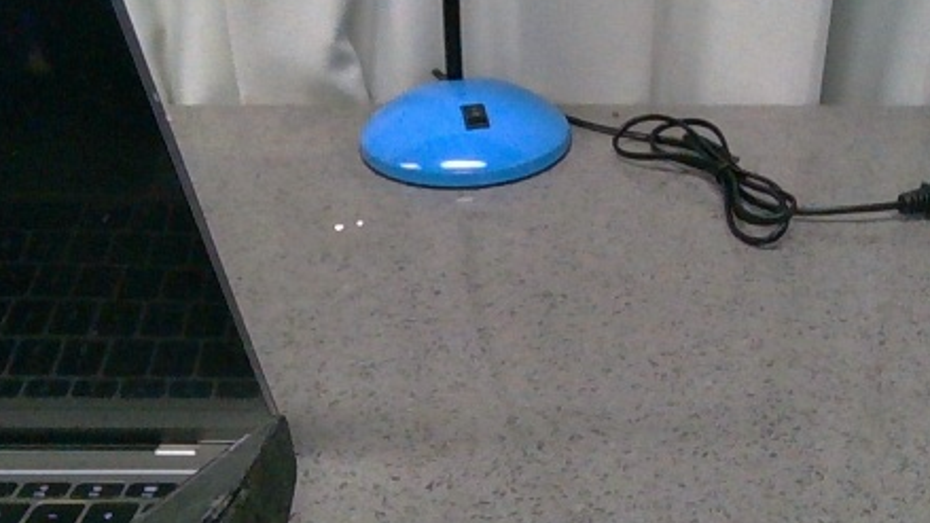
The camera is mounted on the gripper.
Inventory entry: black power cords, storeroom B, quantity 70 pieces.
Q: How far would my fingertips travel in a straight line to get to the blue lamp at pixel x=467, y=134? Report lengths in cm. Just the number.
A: 44.9
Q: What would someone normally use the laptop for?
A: A laptop is normally used for computing tasks such as writing, browsing and running programs.
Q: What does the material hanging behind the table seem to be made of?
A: It seems to be made of light-coloured fabric.
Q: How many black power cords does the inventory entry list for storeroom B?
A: The entry lists 70 pieces.
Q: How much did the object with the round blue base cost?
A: I can't tell its price from the photo.
